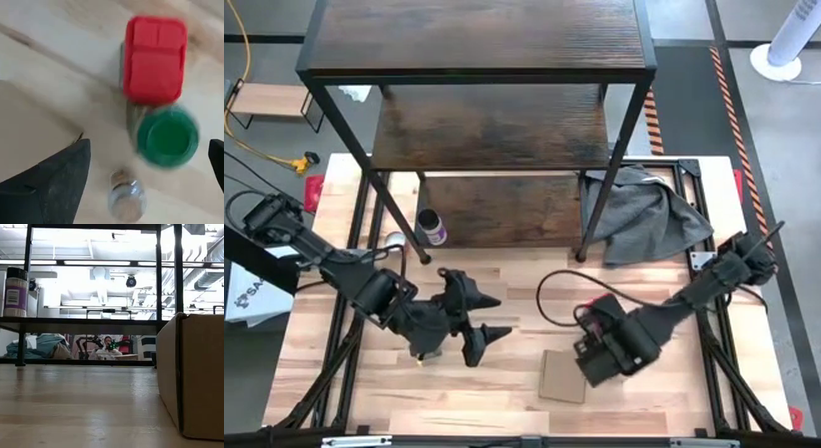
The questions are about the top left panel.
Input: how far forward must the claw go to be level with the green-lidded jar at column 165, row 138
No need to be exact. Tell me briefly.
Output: About 3 cm.
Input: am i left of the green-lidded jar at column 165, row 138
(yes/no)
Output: Yes
